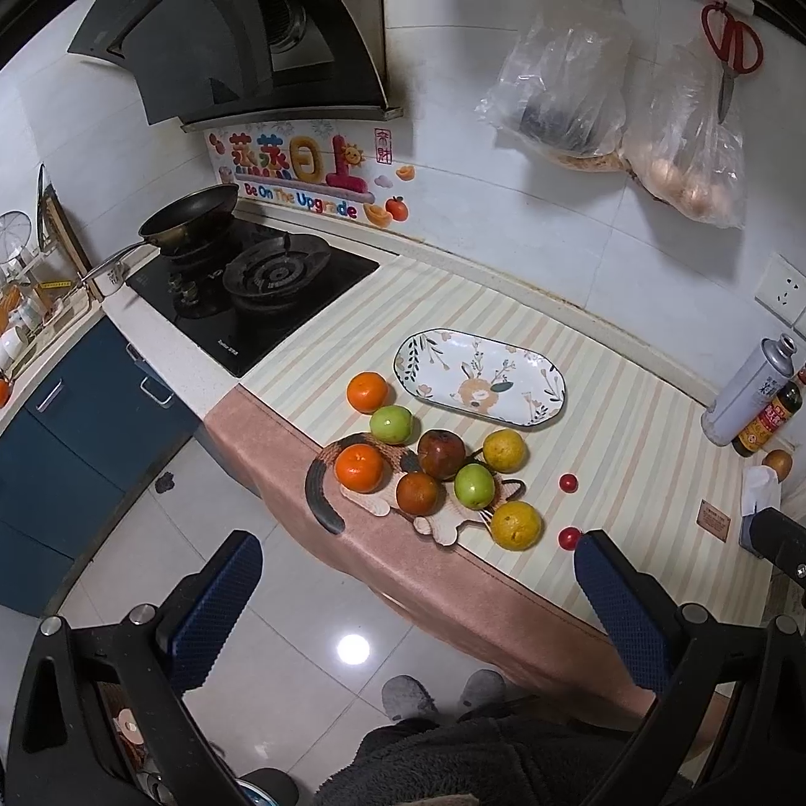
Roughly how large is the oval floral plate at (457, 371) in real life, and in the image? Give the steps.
Real size ≈ 28.3 cm
Opposite edges: (397, 353), (564, 399)
Apparent size = √((564 - 397)² + (399 - 353)²) = 173 px
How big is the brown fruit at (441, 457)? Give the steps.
Real size ≈ 6.5 cm
Opposite edges: (441, 429), (441, 479)
Apparent size = 479 - 429 = 50 px
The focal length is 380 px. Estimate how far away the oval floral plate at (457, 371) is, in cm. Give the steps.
Depth = focal length × real size / apparent size = 380 × 28.3 / 173 = 62.2 cm
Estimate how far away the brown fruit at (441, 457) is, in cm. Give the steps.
Depth = focal length × real size / apparent size = 380 × 6.5 / 50 = 49.4 cm
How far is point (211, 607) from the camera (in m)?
0.079
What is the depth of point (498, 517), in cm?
44.9
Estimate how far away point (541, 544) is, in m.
0.475
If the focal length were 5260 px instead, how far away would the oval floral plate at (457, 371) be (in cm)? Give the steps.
Depth = focal length × real size / apparent size = 5260 × 28.3 / 173 = 860.5 cm
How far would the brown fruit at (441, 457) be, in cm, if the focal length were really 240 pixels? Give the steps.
Depth = focal length × real size / apparent size = 240 × 6.5 / 50 = 31.2 cm
